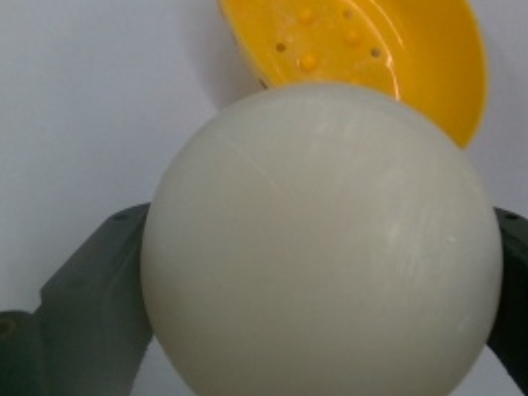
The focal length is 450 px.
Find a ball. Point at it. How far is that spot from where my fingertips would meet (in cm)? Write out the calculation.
Where the fingertips would meet: pixel (307, 230), depth ≈ 11.2 cm
Ball: pixel (322, 262), depth ≈ 6.7 cm
Forward = object depth − fingertip depth = 6.7 − 11.2 = -4.5 cm
Right of the fingertips ≈ -0.1 cm
Down from the fingertips ≈ 0.2 cm
Straight-line distance = √(forward² + right² + down²) = √((-4.5)² + (-0.1)² + 0.2²) = 4.5 cm
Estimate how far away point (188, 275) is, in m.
0.072
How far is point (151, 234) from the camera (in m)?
0.078
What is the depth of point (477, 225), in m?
0.074
